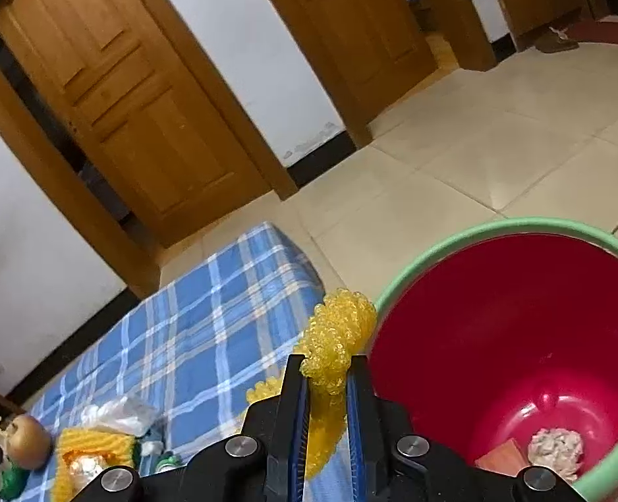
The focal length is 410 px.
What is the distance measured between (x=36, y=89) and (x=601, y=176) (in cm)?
260.5

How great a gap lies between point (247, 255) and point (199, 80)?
162.3 centimetres

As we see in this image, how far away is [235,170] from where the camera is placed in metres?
2.085

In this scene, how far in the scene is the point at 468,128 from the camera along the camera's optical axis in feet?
5.193

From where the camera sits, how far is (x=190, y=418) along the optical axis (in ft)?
1.041

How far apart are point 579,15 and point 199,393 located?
290.0cm

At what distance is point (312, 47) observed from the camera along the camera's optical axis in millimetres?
1712

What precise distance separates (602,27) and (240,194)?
2.385 meters

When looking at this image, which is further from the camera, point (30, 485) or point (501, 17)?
point (501, 17)

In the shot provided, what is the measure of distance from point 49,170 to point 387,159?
1.561 meters

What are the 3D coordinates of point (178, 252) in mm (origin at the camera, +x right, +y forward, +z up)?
(-740, 2226, -7)

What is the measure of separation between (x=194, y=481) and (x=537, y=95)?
6.207ft

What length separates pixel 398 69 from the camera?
2.194 m

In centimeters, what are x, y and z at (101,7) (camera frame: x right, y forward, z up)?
(-103.6, 155.2, 119.5)

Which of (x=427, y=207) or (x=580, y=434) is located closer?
(x=580, y=434)

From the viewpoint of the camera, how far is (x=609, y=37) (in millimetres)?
1551

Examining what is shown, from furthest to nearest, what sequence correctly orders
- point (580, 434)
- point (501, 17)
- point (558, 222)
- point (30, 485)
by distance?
1. point (501, 17)
2. point (30, 485)
3. point (580, 434)
4. point (558, 222)

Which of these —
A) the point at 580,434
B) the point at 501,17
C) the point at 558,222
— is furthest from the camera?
the point at 501,17

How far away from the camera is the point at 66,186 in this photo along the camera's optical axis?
1691mm

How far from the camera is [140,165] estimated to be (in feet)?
6.777

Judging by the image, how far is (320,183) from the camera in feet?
6.248

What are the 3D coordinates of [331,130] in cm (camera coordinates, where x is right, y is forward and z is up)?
(10.5, 190.5, 57.9)
